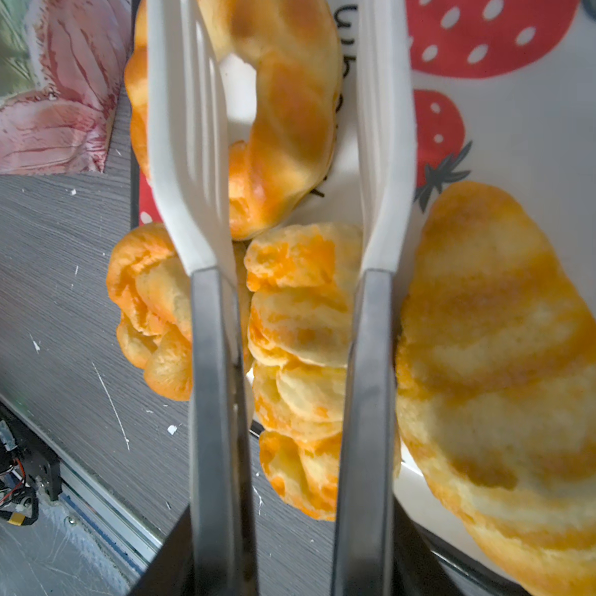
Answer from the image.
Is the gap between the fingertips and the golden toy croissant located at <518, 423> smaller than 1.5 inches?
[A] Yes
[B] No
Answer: B
